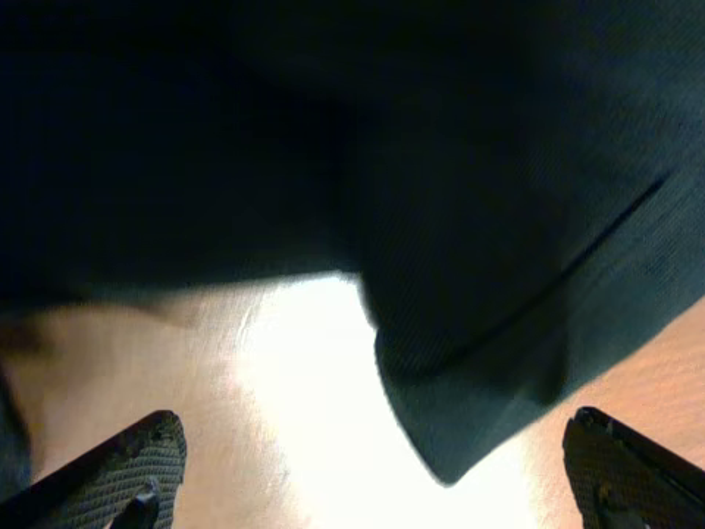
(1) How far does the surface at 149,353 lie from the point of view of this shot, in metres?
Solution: 0.120 m
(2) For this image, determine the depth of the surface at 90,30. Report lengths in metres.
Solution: 0.096 m
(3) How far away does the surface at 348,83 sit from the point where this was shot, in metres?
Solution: 0.103 m
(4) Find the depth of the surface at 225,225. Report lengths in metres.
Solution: 0.111 m
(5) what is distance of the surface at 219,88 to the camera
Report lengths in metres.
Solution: 0.103 m
